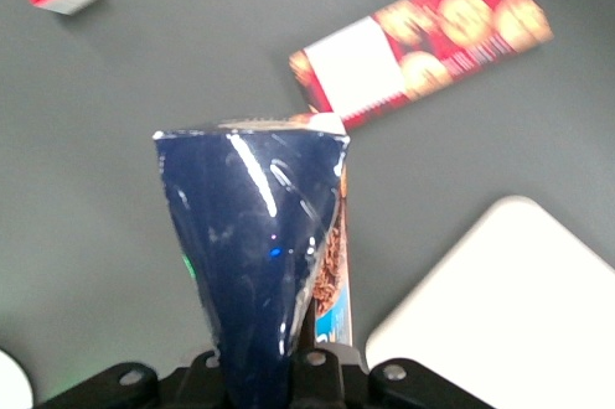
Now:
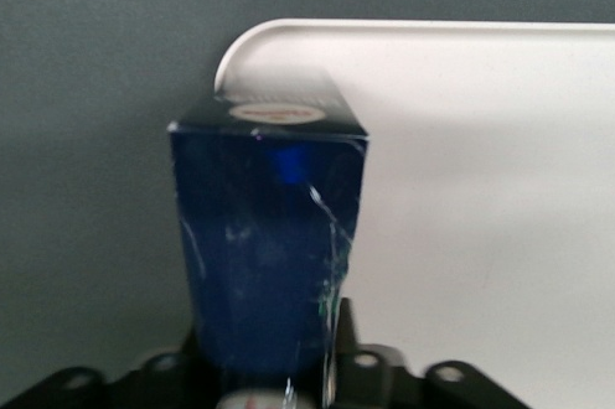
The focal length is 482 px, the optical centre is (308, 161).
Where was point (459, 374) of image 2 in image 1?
on the gripper
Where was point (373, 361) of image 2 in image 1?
on the gripper
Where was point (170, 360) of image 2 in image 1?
on the gripper
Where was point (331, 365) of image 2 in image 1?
on the gripper
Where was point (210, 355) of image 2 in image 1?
on the gripper
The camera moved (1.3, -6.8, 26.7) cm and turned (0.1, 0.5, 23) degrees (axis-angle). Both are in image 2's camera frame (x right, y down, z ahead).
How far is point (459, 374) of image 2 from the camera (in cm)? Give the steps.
In image 1: it moves with the camera, so can't triangulate
Depth ≈ 10.5 cm
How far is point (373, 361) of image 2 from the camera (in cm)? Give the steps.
In image 1: it moves with the camera, so can't triangulate
Depth ≈ 11.5 cm
